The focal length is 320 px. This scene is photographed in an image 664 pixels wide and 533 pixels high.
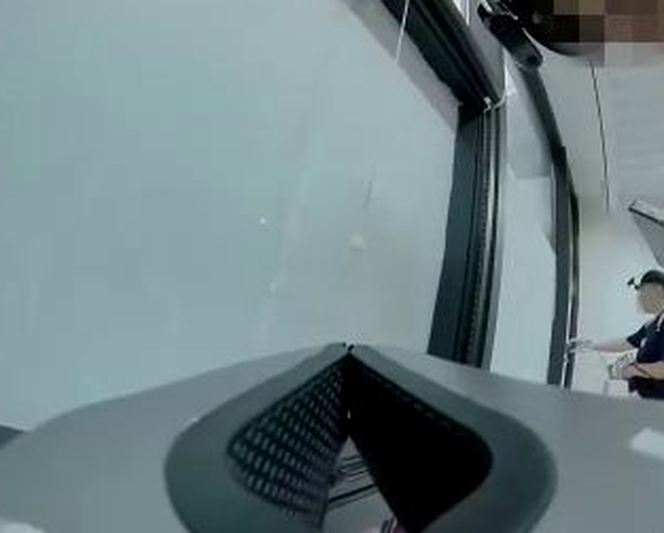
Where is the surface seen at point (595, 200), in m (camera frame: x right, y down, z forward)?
(2.348, -0.481, 2.315)

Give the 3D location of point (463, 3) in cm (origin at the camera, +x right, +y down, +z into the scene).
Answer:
(44.8, -86.8, 79.2)

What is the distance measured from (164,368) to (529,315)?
1.474 metres

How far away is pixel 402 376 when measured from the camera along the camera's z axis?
0.092m

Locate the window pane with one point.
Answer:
(134, 143)

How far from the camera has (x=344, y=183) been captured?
43.8cm

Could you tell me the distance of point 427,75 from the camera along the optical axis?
0.587 metres

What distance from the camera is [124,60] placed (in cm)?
22.0

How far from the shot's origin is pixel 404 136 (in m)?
0.537

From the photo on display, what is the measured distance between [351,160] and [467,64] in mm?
392

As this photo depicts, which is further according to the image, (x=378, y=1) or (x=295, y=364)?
(x=378, y=1)

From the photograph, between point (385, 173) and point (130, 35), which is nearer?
point (130, 35)

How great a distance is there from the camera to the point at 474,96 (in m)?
0.638

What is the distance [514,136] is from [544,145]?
735mm

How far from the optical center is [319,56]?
1.250 ft

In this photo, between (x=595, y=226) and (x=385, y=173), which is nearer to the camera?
(x=385, y=173)

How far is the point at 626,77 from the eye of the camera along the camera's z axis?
1123 millimetres

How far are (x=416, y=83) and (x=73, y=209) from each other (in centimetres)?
60.5
